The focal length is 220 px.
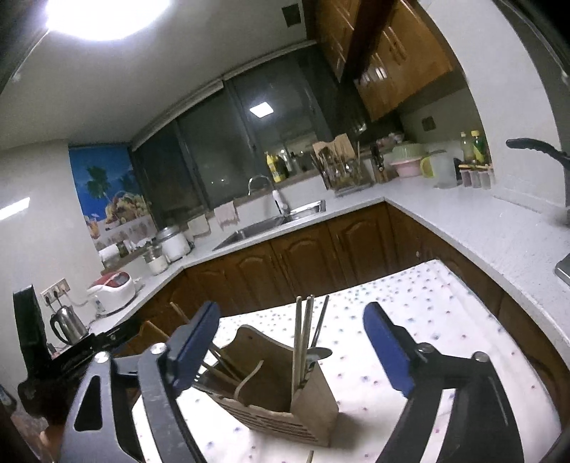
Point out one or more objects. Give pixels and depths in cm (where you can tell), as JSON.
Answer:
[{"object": "spoon", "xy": [318, 353], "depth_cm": 18.2}, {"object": "kettle", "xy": [67, 324]}, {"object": "slatted wooden utensil holder", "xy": [270, 420], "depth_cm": 19.0}, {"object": "white flowered cloth", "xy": [427, 320], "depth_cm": 32.7}, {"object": "black pan handle", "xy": [537, 147]}]

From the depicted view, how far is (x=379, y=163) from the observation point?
136.3 centimetres

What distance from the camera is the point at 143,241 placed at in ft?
5.739

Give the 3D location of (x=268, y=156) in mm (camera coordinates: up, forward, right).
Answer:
(686, 1622, -165)

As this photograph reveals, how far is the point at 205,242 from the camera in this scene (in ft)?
6.471

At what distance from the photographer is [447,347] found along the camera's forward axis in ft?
0.827

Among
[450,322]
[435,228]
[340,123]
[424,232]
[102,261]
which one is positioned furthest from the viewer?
[340,123]

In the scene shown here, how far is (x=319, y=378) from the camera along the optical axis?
20.6 cm

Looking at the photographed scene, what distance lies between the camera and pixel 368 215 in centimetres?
116.3

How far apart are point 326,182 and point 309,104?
2.638 feet

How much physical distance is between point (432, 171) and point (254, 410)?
106.5cm

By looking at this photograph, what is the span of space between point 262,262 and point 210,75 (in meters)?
1.753

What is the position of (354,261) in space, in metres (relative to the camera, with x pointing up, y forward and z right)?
(-0.104, 1.269, 0.386)

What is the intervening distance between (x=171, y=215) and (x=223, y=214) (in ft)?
2.529

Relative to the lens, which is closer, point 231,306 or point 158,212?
point 231,306

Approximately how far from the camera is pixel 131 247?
1.602m

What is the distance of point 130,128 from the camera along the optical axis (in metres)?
1.596

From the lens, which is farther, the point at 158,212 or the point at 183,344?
the point at 158,212
